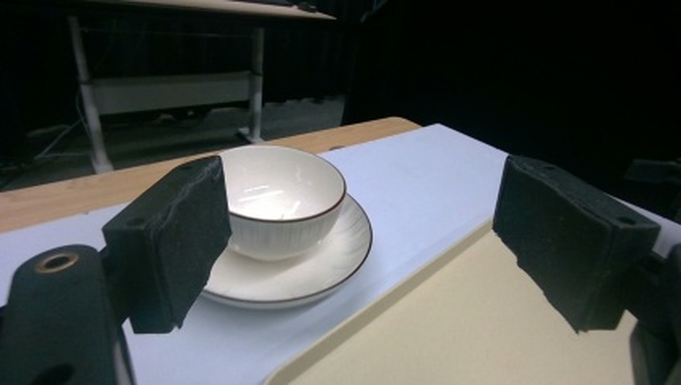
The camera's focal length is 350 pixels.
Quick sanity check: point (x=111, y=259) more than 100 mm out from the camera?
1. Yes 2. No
2

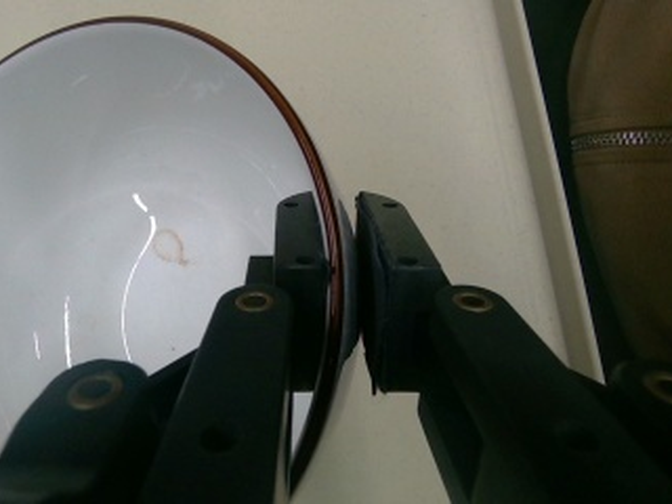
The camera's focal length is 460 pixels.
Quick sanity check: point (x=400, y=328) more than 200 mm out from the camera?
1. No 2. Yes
1

